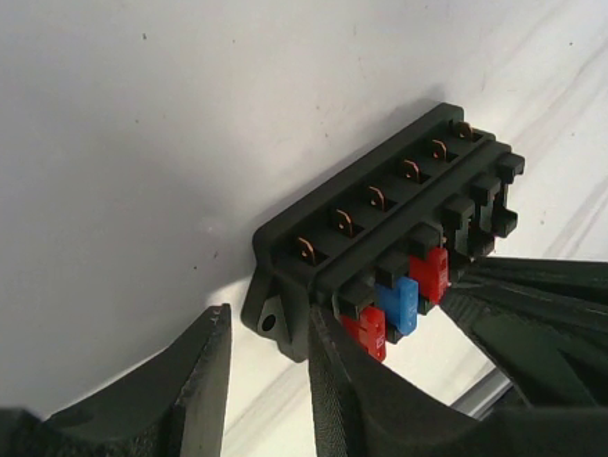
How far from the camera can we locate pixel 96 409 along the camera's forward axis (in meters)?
0.08

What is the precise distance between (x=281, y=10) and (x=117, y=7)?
0.04 meters

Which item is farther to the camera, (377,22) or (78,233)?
(377,22)

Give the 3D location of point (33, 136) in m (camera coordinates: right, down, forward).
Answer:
(-0.046, -0.016, 0.090)

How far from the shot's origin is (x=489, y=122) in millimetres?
216

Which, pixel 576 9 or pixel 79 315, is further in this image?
pixel 576 9

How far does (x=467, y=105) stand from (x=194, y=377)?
0.486 feet

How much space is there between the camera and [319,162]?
14.8 centimetres

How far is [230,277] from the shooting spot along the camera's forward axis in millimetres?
139

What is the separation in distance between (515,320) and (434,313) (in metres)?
0.13

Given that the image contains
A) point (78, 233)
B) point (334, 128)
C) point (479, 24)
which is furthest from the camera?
point (479, 24)

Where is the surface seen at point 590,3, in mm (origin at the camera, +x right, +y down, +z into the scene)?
(124, -98, 244)

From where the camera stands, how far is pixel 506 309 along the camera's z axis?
0.404 feet

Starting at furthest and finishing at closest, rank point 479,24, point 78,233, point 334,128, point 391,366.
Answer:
point 391,366, point 479,24, point 334,128, point 78,233

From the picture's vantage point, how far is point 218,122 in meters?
0.12

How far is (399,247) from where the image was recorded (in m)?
0.14

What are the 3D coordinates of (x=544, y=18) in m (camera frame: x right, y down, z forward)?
(0.093, -0.081, 0.217)

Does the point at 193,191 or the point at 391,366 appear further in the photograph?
the point at 391,366

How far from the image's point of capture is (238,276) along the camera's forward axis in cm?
14.0

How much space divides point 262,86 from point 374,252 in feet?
0.16

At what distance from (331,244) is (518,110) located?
0.449 ft

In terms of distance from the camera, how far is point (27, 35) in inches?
3.31

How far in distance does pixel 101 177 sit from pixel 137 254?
0.02 metres
